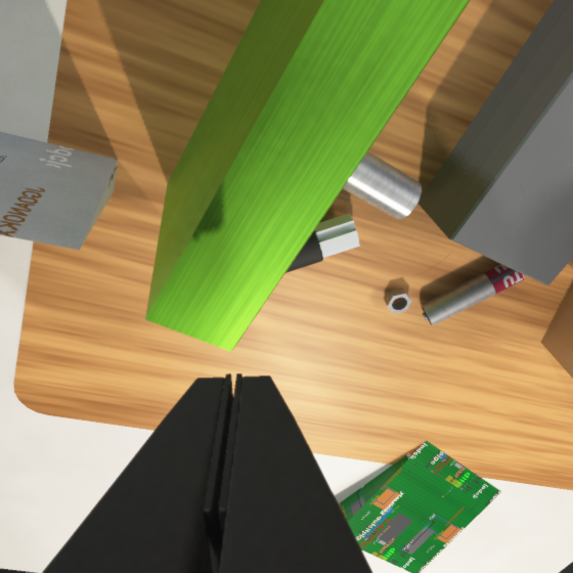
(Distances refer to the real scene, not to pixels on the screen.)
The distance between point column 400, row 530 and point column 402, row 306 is 163 mm.
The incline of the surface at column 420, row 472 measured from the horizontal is 12 deg.
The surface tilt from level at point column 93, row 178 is 90 deg.
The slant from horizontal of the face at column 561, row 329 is 90 deg.
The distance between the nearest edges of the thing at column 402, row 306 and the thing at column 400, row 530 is 98 mm.
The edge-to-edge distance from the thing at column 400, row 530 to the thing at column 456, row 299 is 88 mm.
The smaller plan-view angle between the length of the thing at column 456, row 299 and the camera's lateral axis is 29 deg.
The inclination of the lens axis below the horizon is 56 deg.
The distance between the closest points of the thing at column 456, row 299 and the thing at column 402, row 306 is 6 mm.
